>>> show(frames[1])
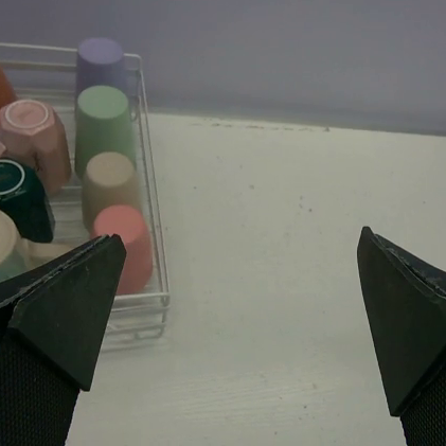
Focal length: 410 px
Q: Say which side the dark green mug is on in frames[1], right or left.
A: left
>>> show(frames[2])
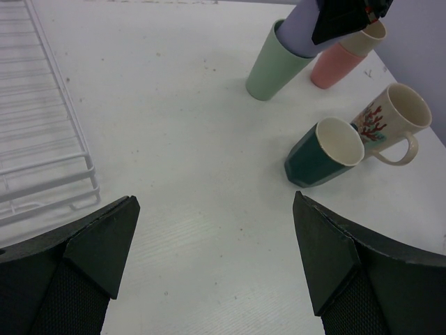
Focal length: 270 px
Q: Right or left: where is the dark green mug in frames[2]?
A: right
